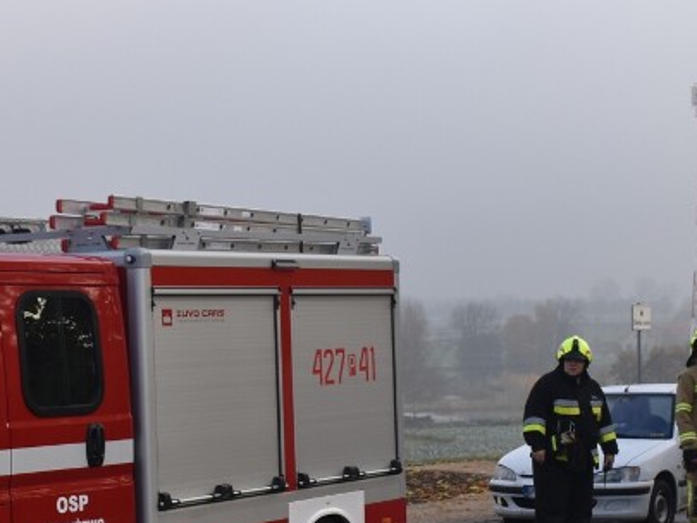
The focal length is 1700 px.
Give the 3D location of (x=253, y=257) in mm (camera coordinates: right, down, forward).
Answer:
(-581, -26, 10454)

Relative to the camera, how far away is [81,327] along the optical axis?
9289mm

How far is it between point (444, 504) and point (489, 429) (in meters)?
20.5

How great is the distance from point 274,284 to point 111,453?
1.83 meters

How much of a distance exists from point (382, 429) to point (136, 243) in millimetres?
2556

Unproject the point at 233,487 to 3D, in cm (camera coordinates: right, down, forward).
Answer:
(-69, 135, 1013)

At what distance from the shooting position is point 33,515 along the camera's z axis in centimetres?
882

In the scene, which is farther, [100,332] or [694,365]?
[694,365]

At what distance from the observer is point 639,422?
56.8ft

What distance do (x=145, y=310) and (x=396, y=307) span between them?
276 cm

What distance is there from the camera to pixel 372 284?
11.6m

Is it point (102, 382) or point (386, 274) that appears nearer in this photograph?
point (102, 382)

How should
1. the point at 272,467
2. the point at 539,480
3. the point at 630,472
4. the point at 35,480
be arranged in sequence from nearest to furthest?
the point at 35,480
the point at 272,467
the point at 539,480
the point at 630,472

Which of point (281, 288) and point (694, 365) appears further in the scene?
point (694, 365)

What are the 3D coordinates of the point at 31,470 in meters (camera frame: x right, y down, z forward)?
(-1.65, 1.09, 8.85)

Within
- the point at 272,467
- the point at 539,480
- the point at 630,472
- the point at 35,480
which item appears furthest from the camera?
the point at 630,472

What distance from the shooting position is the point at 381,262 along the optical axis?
464 inches

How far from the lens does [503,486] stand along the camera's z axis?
16.5 m

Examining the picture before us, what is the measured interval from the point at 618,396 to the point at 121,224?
8.94m

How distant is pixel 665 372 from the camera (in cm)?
4254

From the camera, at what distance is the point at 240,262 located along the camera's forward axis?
10.4 m

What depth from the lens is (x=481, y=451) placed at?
30.7 m

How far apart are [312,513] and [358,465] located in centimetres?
66
